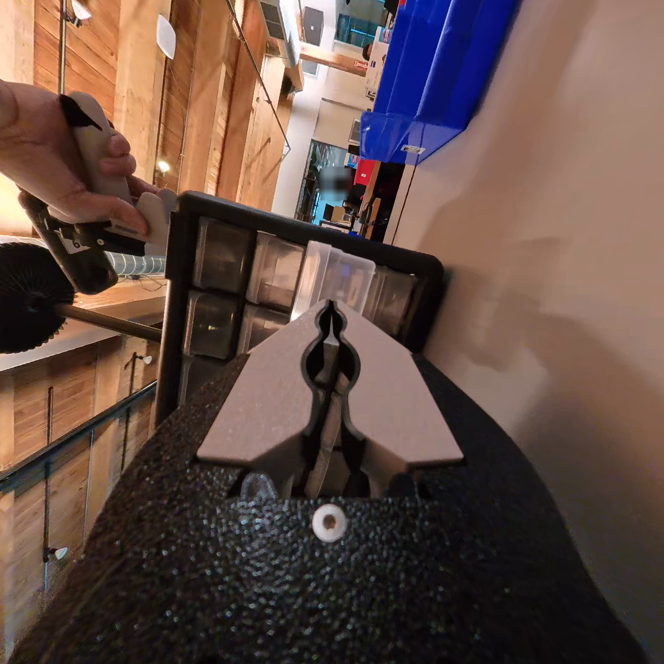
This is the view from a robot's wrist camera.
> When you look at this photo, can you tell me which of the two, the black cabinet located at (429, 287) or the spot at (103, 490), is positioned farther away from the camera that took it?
spot at (103, 490)
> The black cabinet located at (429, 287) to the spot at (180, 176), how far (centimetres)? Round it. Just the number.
500
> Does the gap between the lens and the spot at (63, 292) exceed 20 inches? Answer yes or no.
Yes
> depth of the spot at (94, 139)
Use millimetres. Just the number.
242
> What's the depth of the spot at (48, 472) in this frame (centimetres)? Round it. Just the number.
319
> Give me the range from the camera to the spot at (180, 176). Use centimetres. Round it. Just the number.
406
